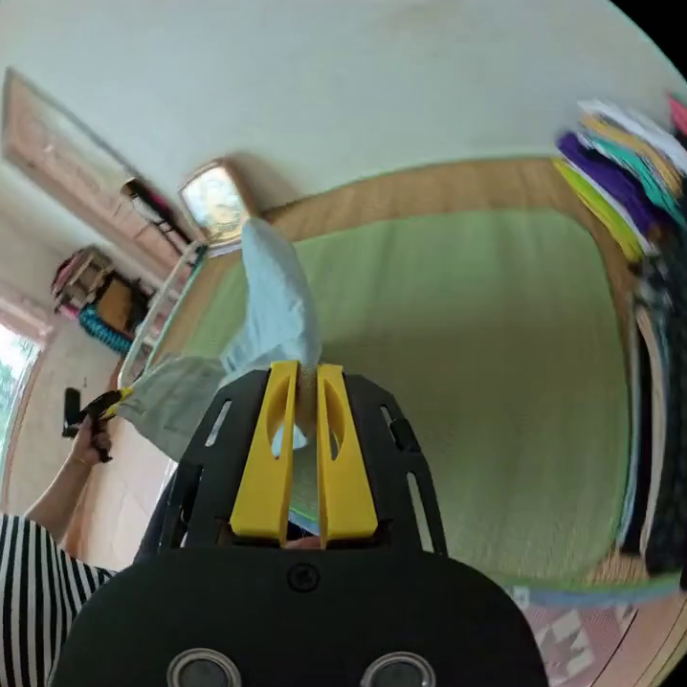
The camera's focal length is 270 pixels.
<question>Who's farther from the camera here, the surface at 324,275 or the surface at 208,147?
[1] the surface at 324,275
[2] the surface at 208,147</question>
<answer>2</answer>
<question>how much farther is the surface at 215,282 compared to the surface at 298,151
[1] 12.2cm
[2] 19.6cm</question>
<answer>2</answer>
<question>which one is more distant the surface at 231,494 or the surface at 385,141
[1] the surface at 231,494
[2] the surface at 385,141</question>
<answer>2</answer>
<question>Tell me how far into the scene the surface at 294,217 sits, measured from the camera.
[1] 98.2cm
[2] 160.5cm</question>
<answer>1</answer>
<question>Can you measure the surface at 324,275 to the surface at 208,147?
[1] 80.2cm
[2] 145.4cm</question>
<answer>1</answer>
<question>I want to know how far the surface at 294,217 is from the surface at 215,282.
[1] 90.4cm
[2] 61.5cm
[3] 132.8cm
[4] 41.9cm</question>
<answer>4</answer>
